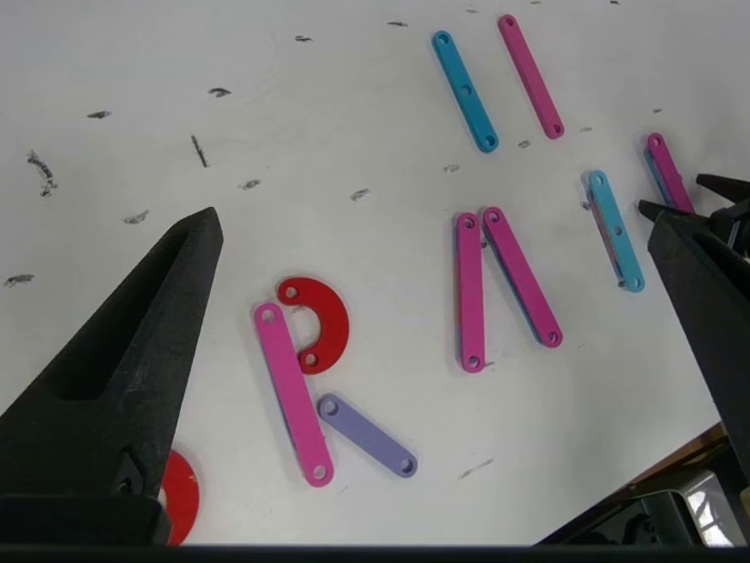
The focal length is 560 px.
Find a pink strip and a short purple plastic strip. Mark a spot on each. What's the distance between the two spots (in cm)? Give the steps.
Pink strip: at (273, 333), depth: about 38.6 cm
Short purple plastic strip: at (338, 413), depth: about 39.6 cm
Offset in the image plane: about 7.4 cm
Depth offset = 39.6 - 38.6 = 1.0 cm
Total distance = sqrt(offset in the image plane^2 + depth offset^2) = sqrt(7.4^2 + 1.0^2) = 7.5 cm
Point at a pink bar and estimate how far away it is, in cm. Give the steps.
Pixel: (468, 234)
Edge pixels: (466, 213), (472, 372)
Size in pixels = sqrt((472 - 466)^2 + (372 - 213)^2) = 159 px
Physical size: about 13.1 cm
Distance from the camera = focal length * physical size / size in pixels = 560 * 13.1 / 159 = 46.1 cm
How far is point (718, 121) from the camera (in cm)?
62.0
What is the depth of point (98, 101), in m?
0.390
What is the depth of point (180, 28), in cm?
42.4
